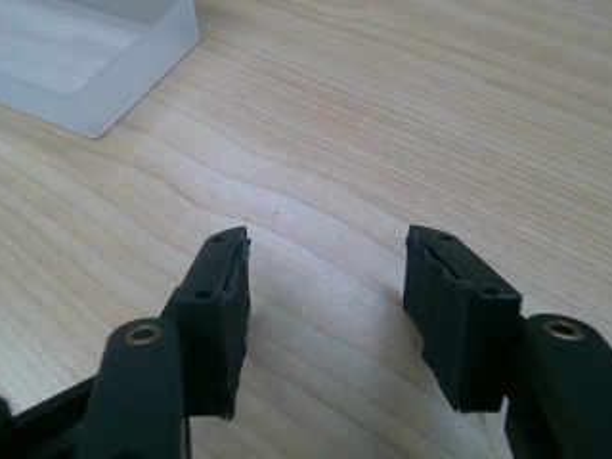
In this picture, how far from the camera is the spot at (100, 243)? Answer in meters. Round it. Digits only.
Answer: 0.12
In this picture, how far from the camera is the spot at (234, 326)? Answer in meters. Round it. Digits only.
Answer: 0.08
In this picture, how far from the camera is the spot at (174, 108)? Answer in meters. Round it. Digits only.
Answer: 0.16
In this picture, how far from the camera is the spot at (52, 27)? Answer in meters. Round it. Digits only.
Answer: 0.19
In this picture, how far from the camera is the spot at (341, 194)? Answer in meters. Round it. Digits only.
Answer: 0.13
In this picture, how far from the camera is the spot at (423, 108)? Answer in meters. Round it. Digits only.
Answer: 0.16
